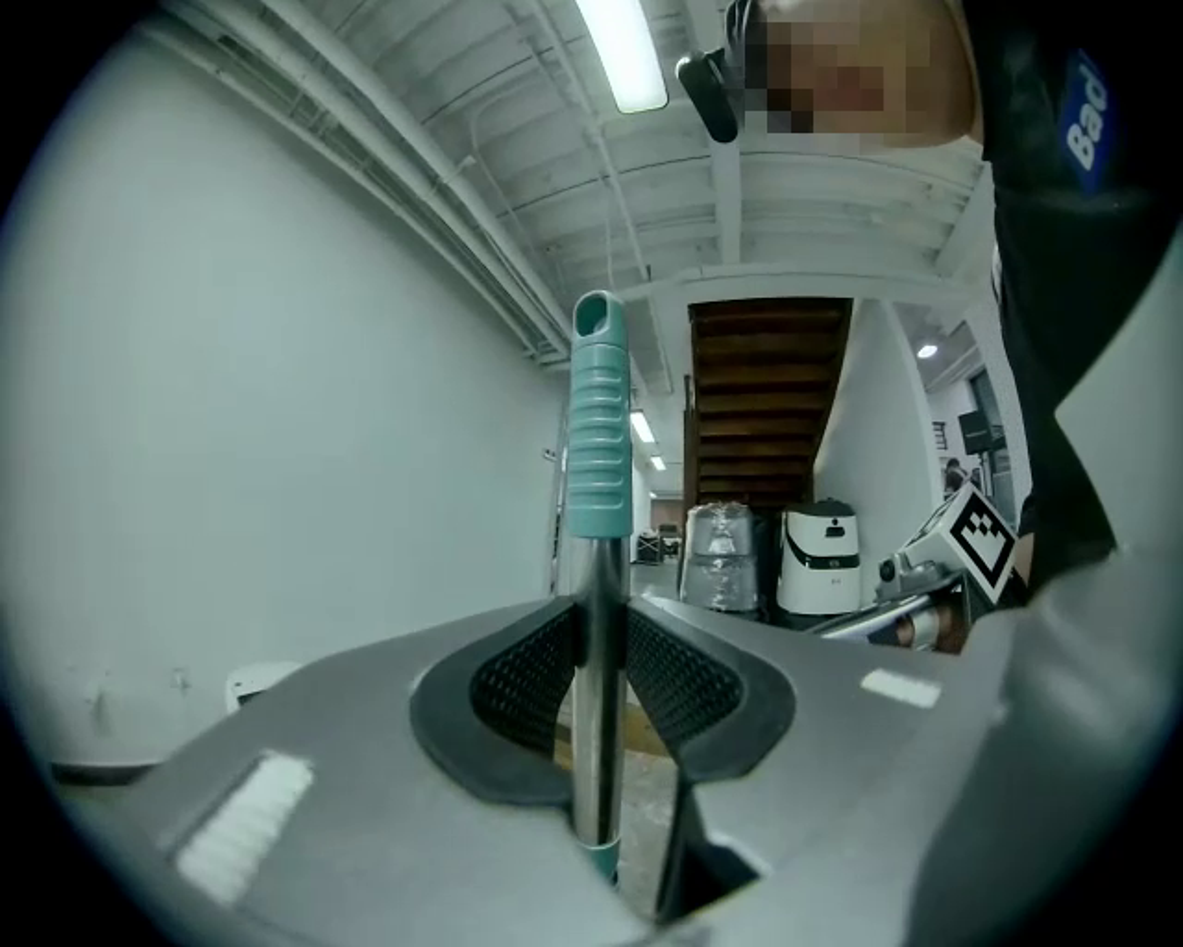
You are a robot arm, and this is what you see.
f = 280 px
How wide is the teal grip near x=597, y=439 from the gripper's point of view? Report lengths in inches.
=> 0.8 inches
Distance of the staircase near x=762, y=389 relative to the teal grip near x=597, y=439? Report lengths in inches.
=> 101.1 inches
